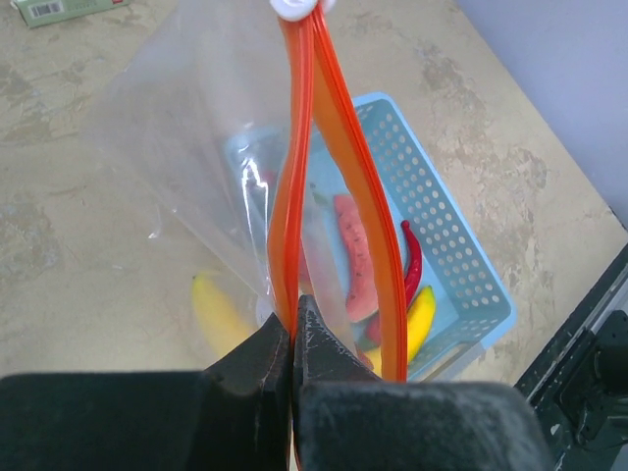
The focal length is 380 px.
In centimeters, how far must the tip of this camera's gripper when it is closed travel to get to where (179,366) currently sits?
26.3

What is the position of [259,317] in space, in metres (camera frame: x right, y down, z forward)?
(-0.062, 0.082, 0.398)

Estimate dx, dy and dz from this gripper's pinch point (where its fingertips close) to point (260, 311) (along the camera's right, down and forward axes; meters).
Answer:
(-0.053, 0.051, 0.251)

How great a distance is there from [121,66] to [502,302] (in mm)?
498

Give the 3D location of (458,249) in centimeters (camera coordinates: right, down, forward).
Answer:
(16.0, 1.3, 43.7)

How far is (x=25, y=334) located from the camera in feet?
1.07

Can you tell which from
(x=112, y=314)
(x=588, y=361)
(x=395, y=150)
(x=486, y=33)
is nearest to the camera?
(x=112, y=314)

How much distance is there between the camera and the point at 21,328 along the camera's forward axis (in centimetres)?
32.6

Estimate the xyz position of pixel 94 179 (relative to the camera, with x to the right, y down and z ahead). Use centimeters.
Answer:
(-22.6, -6.0, 38.1)

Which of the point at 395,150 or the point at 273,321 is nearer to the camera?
the point at 273,321

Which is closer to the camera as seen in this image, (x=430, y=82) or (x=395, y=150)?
(x=395, y=150)

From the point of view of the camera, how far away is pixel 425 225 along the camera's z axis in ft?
1.52

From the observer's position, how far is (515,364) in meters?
0.49

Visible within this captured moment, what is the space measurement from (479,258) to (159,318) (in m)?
0.34

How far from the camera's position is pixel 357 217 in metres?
0.44

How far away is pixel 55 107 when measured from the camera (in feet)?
1.27

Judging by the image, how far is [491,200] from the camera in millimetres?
556

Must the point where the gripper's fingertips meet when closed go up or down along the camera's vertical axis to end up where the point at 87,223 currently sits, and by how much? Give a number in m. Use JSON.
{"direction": "up", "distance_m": 0.040}

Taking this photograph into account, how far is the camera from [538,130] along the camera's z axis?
641 millimetres

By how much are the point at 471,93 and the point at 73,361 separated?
0.64 metres

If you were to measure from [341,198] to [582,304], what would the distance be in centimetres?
40.5

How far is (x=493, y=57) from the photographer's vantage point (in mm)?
657

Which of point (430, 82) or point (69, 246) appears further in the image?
point (430, 82)

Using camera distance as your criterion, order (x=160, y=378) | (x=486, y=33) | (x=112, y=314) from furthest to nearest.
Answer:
1. (x=486, y=33)
2. (x=112, y=314)
3. (x=160, y=378)

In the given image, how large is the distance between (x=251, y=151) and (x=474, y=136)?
1.247ft

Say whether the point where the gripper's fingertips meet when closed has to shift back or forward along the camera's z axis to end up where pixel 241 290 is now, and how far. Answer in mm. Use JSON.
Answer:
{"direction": "forward", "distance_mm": 251}

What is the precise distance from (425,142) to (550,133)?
27.3cm
